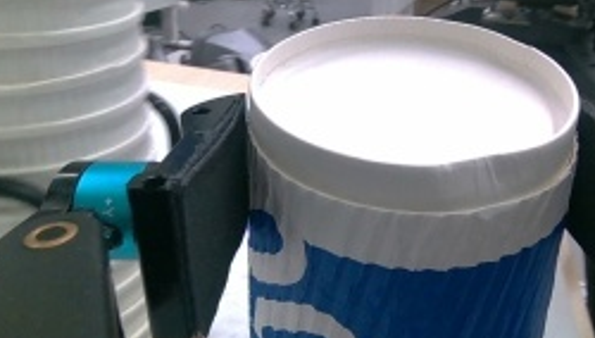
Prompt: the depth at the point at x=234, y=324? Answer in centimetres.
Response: 28.7 cm

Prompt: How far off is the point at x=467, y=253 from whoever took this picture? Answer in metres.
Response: 0.077 m

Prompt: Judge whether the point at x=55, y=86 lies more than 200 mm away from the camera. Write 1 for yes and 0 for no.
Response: 0

